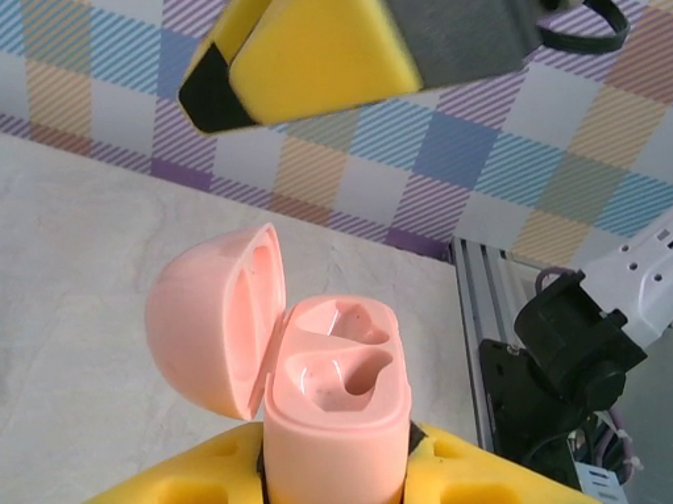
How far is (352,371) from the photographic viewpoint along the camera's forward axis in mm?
79

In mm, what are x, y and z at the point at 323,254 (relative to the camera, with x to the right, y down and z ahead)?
(-16, 3, 619)

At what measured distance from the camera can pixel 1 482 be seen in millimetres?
319

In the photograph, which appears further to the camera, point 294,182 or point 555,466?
point 294,182

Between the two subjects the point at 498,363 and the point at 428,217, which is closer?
the point at 498,363

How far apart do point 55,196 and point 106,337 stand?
0.226 metres

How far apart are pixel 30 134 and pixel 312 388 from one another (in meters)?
0.807

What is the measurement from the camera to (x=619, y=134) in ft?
2.115

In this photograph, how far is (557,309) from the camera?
40.9 cm

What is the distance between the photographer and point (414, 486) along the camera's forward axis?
7.3 cm

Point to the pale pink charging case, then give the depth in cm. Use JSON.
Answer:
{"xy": [337, 433], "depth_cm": 6.3}

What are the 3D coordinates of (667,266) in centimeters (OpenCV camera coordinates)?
(23.6, 1.0, 36.8)

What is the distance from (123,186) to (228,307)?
1.989 feet

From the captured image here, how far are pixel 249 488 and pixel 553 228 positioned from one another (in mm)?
729

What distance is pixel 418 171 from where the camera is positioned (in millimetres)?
698

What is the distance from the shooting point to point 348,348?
0.079m

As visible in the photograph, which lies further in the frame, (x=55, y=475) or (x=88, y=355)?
(x=88, y=355)

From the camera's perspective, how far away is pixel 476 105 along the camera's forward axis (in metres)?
0.644
